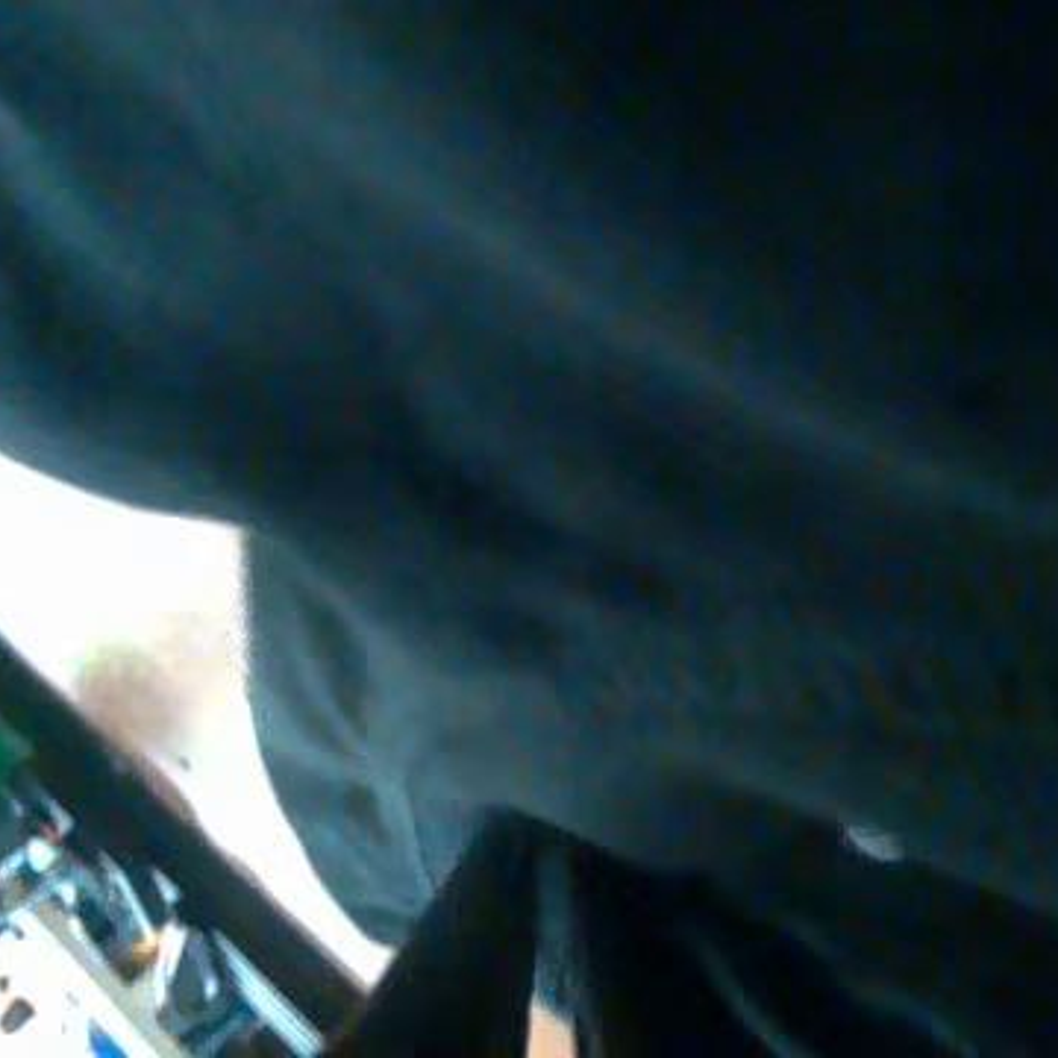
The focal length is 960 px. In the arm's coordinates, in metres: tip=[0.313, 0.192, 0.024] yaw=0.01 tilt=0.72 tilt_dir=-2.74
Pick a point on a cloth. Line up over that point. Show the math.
Cloth: pixel (844, 236)
Spot straight below the gripper: (725, 675)
Error right in the image: about 0.006 m
Error up in the image: about 0.058 m
Image right, in the arm's axes = (cos(yaw), sin(yaw)) = (cos(0.01), sin(0.01)) = (1.000, 0.010)
Image up, in the arm's axes = (-sin(yaw), cos(yaw)) = (-0.010, 1.000)
Move = error right * image right + error up * image up = 0.006 * (1.000, 0.010) + 0.058 * (-0.010, 1.000) = (0.005, 0.058) m
New position = tip + move = (0.313, 0.192) + (0.005, 0.058) = (0.318, 0.250) m
Distance to move = sqrt(0.005^2 + 0.058^2) = 0.058 m
Lined up already (within 0.02 m)? 0.058 >= 0.02, so no
